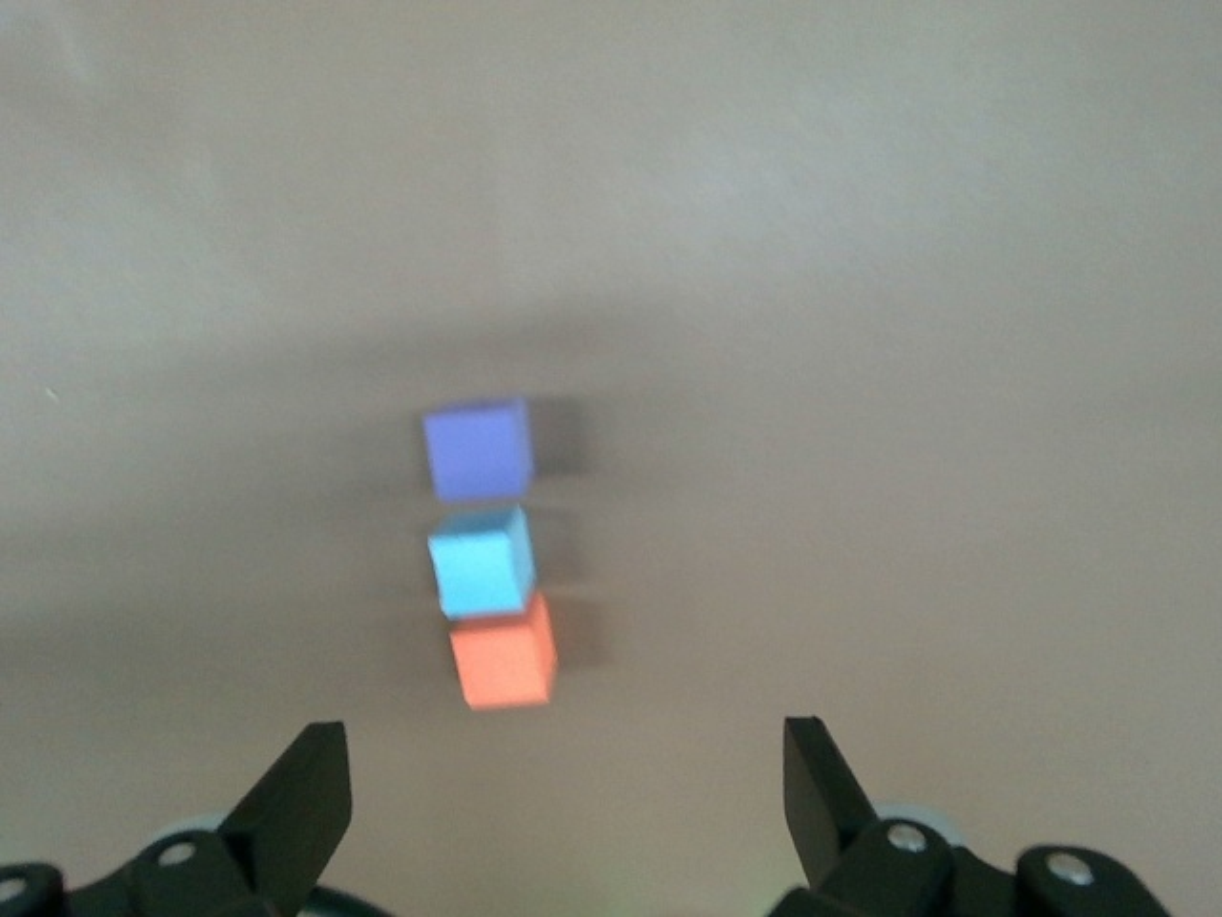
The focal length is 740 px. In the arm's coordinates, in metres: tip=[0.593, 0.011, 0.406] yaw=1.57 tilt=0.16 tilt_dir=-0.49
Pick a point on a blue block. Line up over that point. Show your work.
Blue block: pixel (482, 553)
Going straight down, the gripper lands at: (637, 400)
Gap right in the image ≈ -0.111 m
Gap up in the image ≈ -0.100 m
Image right, in the arm's axes = (cos(yaw), sin(yaw)) = (cos(1.57), sin(1.57)) = (0.001, 1.000)
Image up, in the arm's axes = (-sin(yaw), cos(yaw)) = (-1.000, 0.001)
Move = gap right * image right + gap up * image up = -0.111 * (0.001, 1.000) + (-0.100) * (-1.000, 0.001) = (0.100, -0.111) m
Goal = tip + move = (0.593, 0.011) + (0.100, -0.111) = (0.693, -0.100) m
Distance to move = sqrt(0.100^2 + (-0.111)^2) = 0.149 m
Lined up before moving (within 0.02 m)? 0.149 >= 0.02, so no
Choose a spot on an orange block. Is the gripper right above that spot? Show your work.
Orange block: pixel (503, 654)
Going straight down, the gripper lands at: (637, 400)
Gap right in the image ≈ -0.101 m
Gap up in the image ≈ -0.185 m
Image right, in the arm's axes = (cos(yaw), sin(yaw)) = (cos(1.57), sin(1.57)) = (0.001, 1.000)
Image up, in the arm's axes = (-sin(yaw), cos(yaw)) = (-1.000, 0.001)
Move = gap right * image right + gap up * image up = -0.101 * (0.001, 1.000) + (-0.185) * (-1.000, 0.001) = (0.185, -0.101) m
Goal = tip + move = (0.593, 0.011) + (0.185, -0.101) = (0.778, -0.090) m
Distance to move = sqrt(0.185^2 + (-0.101)^2) = 0.211 m
Lined up (within 0.02 m)? 0.211 >= 0.02, so no
